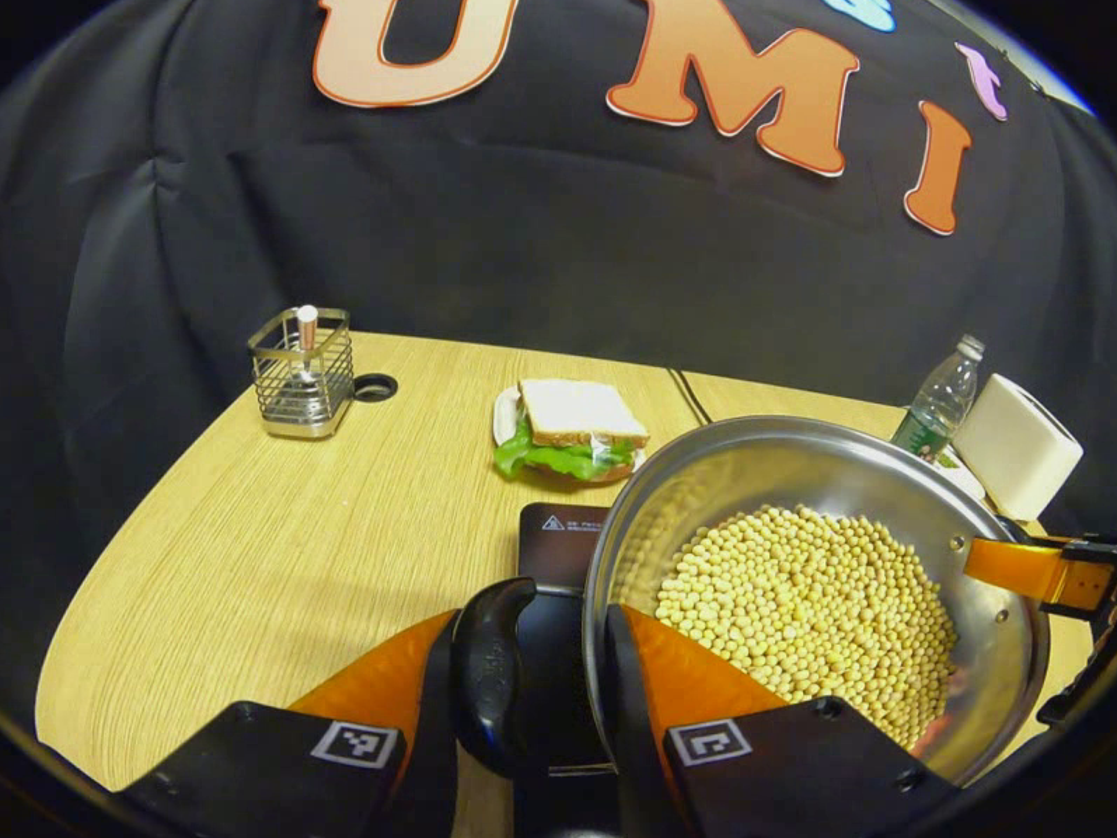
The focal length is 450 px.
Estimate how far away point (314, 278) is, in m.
0.589
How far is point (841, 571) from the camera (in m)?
0.163
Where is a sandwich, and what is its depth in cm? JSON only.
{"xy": [579, 433], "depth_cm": 36.7}
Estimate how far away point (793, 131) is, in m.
0.407
